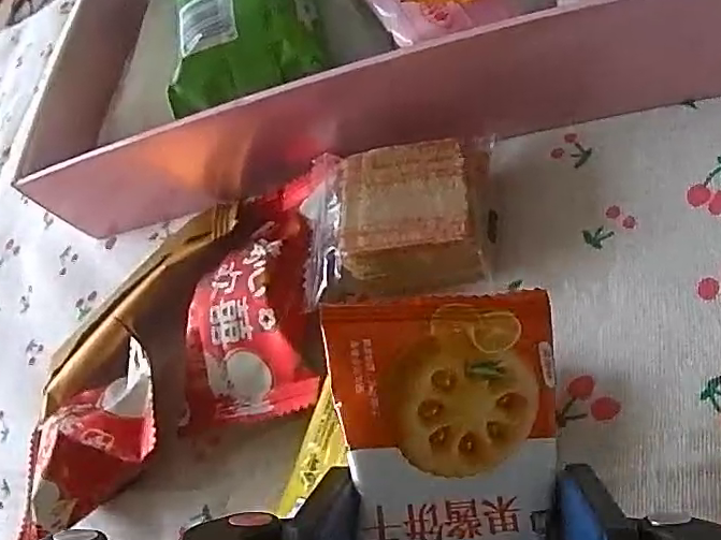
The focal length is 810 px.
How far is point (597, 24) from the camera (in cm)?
19.4
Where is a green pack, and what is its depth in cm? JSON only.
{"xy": [241, 9], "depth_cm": 24.5}
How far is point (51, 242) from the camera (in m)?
0.317
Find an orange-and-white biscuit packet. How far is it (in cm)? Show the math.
Location: (444, 387)
Opposite edges: (355, 482), (557, 462)
Size in the image = √((557 - 355)² + (482 - 462)²) = 203 px
Real size ≈ 3.4 cm
Depth = focal length · real size / size in the image = 810 · 3.4 / 203 = 13.6 cm
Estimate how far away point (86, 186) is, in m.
0.262
